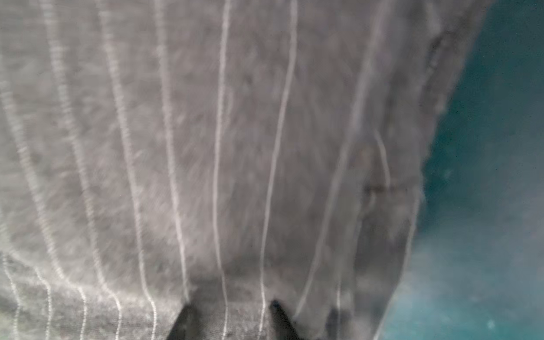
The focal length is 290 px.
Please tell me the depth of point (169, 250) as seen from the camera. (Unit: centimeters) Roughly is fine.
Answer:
~9 centimeters
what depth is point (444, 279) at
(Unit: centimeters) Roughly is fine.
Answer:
~9 centimeters
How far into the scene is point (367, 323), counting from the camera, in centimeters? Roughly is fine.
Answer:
~10 centimeters
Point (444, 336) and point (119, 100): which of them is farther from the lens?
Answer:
point (444, 336)
